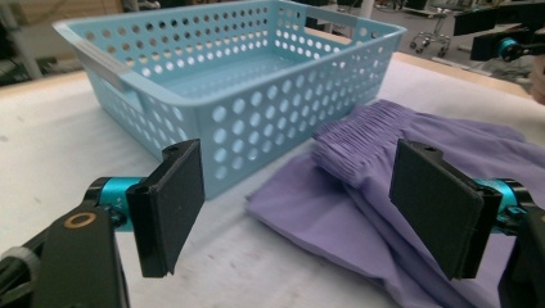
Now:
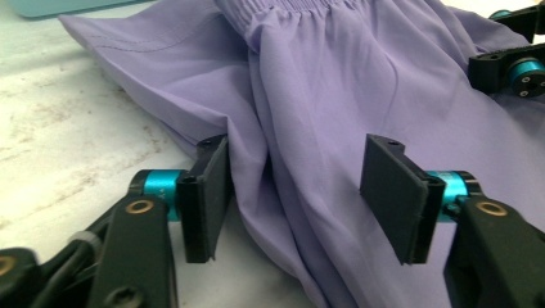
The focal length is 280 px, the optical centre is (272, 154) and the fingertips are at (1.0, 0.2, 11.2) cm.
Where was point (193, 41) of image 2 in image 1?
[306, 187]
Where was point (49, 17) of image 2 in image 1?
[217, 194]
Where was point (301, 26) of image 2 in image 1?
[376, 165]
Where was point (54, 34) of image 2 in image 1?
[225, 204]
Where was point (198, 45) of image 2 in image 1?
[310, 189]
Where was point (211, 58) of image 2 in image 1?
[321, 195]
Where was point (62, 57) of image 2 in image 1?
[236, 218]
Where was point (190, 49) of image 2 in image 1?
[307, 193]
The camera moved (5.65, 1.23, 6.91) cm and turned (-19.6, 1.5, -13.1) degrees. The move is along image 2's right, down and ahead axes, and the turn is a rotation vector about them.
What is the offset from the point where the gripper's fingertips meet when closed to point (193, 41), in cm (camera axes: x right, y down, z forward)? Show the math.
In image 1: (306, 187)
Lens distortion: small
Corrected for the turn = (306, 187) rotated by (19.6, -1.5, 13.1) degrees = (302, 97)
Shift in x = 302 - 193 = 109 px
Pixels from centre = 302 - 272 = 30 px
Depth = (focal length * move right - pixels from centre * move ahead) / shift = (280 * 5.65 - 30 * 6.91) / 109 = (1582 - 207.3) / 109 = 1374.7 / 109 = 12.6 cm
Right of the camera = (x - centre x) * depth / focal length = (193 - 272) * 12.6 / 280 = -3.6 cm
Down from the camera = (y - centre y) * depth / focal length = (41 - 154) * 12.6 / 280 = -5.1 cm
From the fingertips = (right, down, depth) - fingertips = (-3.6, -5.1, 12.6) - (1.0, 0.2, 11.2) = (-4.6, -5.3, 1.4) cm
Between the fingers? no
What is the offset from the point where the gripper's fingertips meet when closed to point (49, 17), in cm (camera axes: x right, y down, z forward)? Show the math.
In image 1: (217, 194)
Lens distortion: small
Corrected for the turn = (217, 194) rotated by (19.6, -1.5, 13.1) degrees = (212, 83)
Shift in x = 212 - 49 = 163 px
Pixels from centre = 212 - 272 = -60 px
Depth = (focal length * move right - pixels from centre * move ahead) / shift = (280 * 5.65 - (-60) * 6.91) / 163 = (1582 - (-414.6)) / 163 = 1996.6 / 163 = 12.2 cm
Right of the camera = (x - centre x) * depth / focal length = (49 - 272) * 12.2 / 280 = -9.7 cm
Down from the camera = (y - centre y) * depth / focal length = (17 - 154) * 12.2 / 280 = -6.0 cm
From the fingertips = (right, down, depth) - fingertips = (-9.7, -6.0, 12.2) - (1.0, 0.2, 11.2) = (-10.7, -6.2, 1.0) cm
Between the fingers? no
